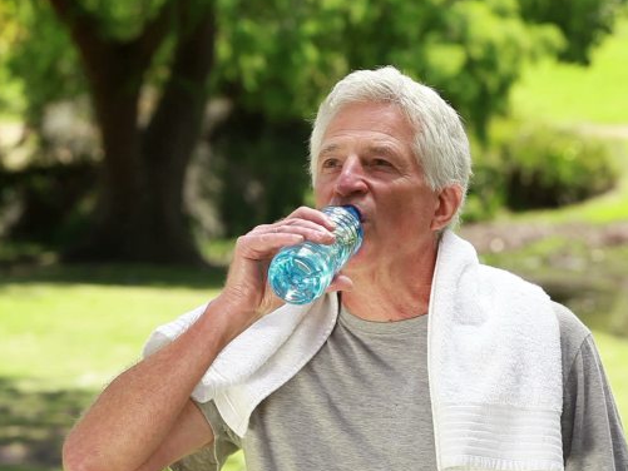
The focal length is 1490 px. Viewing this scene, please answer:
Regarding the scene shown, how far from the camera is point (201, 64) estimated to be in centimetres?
2008

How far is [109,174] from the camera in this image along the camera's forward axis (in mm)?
20206

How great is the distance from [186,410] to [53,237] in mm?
21159

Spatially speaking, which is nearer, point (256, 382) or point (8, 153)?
point (256, 382)

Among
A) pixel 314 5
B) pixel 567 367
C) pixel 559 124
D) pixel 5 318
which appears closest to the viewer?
pixel 567 367

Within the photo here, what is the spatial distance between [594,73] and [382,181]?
44018 millimetres

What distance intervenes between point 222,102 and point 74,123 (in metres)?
2.62

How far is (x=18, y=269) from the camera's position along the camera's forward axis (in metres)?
19.5

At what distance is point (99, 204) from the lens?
20610 mm

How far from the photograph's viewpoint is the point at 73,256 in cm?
2034

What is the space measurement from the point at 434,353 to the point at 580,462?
1.14 feet

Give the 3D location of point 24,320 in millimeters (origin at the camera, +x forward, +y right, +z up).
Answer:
(14105, -2751, -804)

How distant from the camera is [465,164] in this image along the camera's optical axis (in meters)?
3.10

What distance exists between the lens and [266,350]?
298cm

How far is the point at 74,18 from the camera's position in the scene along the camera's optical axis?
1852cm

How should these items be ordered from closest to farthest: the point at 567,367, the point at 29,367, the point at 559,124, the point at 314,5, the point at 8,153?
the point at 567,367 < the point at 29,367 < the point at 314,5 < the point at 8,153 < the point at 559,124

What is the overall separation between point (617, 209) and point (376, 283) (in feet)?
80.7

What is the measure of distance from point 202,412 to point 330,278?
507 mm

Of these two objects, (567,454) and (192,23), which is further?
(192,23)

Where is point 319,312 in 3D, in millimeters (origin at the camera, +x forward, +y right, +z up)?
(3049, 10, -158)

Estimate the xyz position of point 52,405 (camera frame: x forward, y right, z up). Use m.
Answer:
(9.86, -1.74, -1.13)

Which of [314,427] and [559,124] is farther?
[559,124]

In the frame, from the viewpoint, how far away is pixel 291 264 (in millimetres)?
2685
